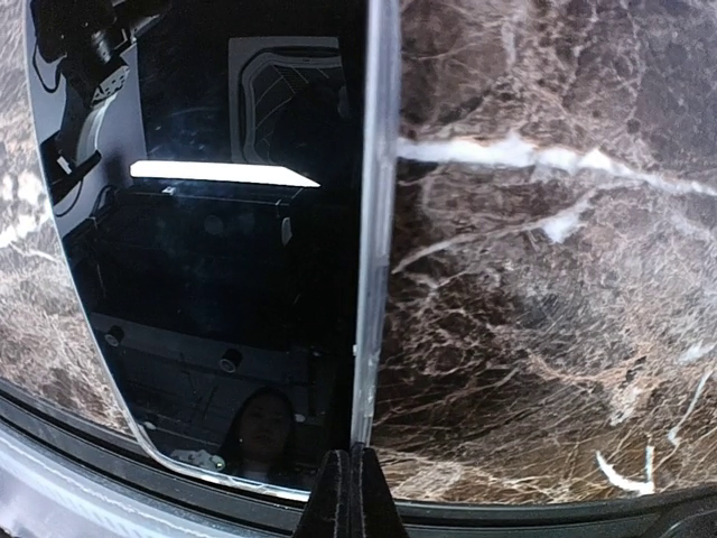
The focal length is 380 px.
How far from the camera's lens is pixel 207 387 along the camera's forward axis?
0.312 ft

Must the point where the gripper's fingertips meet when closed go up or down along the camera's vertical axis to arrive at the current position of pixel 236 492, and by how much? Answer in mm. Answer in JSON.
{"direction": "down", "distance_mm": 33}

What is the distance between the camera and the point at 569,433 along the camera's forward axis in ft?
0.311

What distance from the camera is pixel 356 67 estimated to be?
0.062m

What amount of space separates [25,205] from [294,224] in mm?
89

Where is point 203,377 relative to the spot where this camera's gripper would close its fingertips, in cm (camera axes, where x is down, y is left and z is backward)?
(-2.4, 3.9, 0.0)

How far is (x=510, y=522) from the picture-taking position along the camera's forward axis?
0.118 metres

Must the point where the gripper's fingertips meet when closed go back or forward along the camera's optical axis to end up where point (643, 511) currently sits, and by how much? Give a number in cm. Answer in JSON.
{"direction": "forward", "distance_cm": 1.9}

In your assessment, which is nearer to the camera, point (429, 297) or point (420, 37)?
point (420, 37)

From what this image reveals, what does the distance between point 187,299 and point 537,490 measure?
0.127 m

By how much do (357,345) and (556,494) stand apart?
0.330 ft

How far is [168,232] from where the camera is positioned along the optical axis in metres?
0.078

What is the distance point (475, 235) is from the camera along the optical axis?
7.5 centimetres

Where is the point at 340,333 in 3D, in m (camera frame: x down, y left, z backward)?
(0.014, 0.002, -0.084)

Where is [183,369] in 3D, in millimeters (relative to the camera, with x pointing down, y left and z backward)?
(26, 44, -94)

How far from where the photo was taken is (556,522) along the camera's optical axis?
0.117m

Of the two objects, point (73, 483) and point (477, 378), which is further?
point (73, 483)

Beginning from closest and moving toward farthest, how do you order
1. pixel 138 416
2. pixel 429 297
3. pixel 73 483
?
1. pixel 429 297
2. pixel 138 416
3. pixel 73 483

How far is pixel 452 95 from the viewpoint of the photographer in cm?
6.4

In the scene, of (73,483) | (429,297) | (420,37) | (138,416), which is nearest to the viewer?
(420,37)

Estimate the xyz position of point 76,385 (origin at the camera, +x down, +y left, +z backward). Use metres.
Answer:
(0.044, 0.104, -0.118)

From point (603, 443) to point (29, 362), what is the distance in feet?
0.712

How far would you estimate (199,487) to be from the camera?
12.9 centimetres

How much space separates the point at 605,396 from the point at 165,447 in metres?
0.138

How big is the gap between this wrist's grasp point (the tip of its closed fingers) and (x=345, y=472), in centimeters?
1.2
